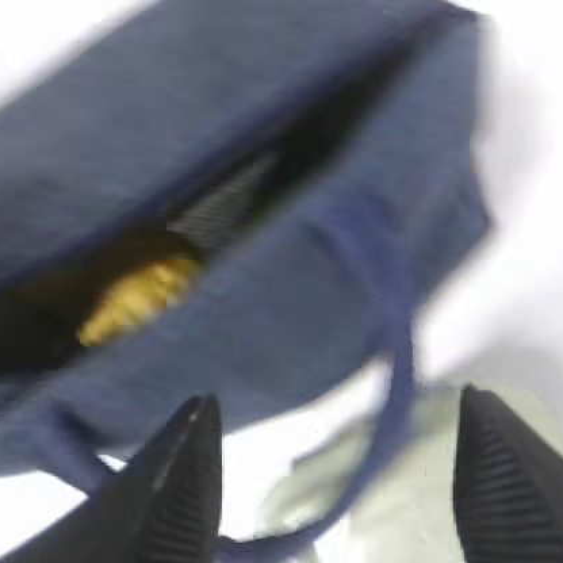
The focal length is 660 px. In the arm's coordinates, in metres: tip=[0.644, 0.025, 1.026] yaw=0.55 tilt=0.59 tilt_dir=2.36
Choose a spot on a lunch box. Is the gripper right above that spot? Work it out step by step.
Lunch box: pixel (408, 555)
Going straight down, the gripper lands at: (396, 412)
Gap right in the picture ≈ 0.007 m
Gap up in the picture ≈ -0.058 m
Picture right, in the arm's axes = (cos(yaw), sin(yaw)) = (cos(0.55), sin(0.55)) = (0.853, 0.523)
Picture up, in the arm's axes = (-sin(yaw), cos(yaw)) = (-0.523, 0.853)
Move = gap right · picture right + gap up · picture up = 0.007 · (0.853, 0.523) + (-0.058) · (-0.523, 0.853) = (0.036, -0.046) m
Goal = tip + move = (0.644, 0.025) + (0.036, -0.046) = (0.680, -0.021) m
Distance to move = √(0.036² + (-0.046)²) = 0.058 m
Lined up (within 0.02 m)? 0.058 ≥ 0.02, so no
